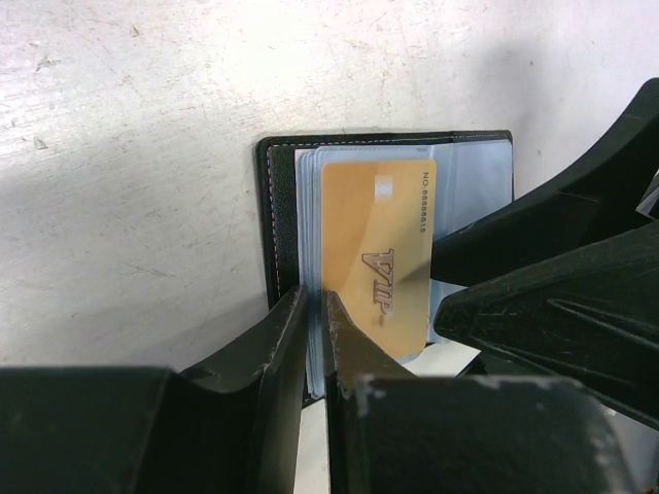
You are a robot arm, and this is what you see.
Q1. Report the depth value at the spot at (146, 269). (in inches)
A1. 4.7

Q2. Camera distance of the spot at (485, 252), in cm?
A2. 17.5

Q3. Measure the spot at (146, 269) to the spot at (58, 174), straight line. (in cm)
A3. 3.4

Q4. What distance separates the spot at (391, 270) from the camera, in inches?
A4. 6.6

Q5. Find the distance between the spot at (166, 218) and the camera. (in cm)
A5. 12.2

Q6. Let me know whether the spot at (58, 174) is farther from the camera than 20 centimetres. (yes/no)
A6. No.

